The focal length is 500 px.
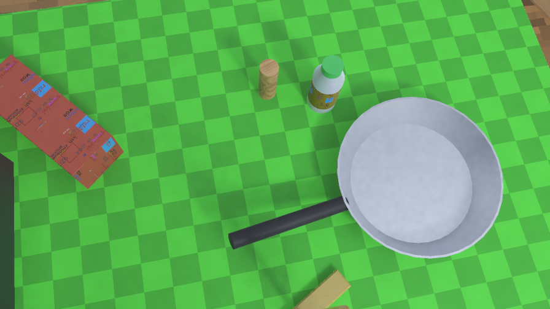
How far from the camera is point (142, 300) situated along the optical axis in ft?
2.209

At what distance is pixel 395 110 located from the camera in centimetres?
75.5

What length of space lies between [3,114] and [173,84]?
0.241 m

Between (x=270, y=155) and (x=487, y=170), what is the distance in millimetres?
321

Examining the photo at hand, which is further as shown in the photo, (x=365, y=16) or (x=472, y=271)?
(x=365, y=16)

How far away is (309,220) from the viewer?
0.669 m

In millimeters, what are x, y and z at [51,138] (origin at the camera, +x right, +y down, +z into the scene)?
(-301, -22, 667)

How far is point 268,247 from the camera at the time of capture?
706mm

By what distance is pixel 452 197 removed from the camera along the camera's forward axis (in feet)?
2.430

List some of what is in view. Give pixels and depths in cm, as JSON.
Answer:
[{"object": "cylinder", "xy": [267, 78], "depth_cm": 71.3}, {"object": "pan", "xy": [408, 181], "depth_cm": 74.5}, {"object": "box", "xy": [54, 124], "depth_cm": 67.4}, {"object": "bottle", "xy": [326, 84], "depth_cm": 69.5}]

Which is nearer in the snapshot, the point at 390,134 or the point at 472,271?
the point at 472,271

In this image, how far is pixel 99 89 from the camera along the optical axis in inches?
30.31

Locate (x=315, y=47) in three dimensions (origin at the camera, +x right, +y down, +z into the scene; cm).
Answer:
(6.6, -17.6, 81.5)

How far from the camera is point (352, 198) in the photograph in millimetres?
720

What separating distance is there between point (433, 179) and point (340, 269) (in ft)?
0.648

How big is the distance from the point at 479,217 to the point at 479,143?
0.111 m

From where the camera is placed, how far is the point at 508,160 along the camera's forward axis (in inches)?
30.29

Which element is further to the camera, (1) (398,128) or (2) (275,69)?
(1) (398,128)
